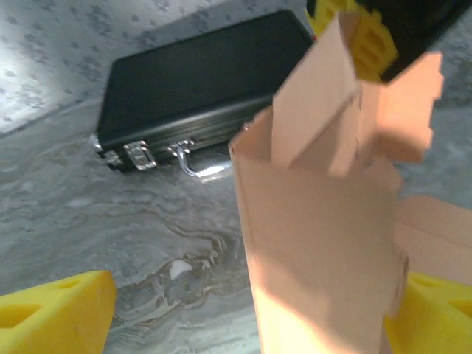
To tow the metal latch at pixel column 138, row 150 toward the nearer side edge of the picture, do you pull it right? No
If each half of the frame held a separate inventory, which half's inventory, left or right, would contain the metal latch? Left
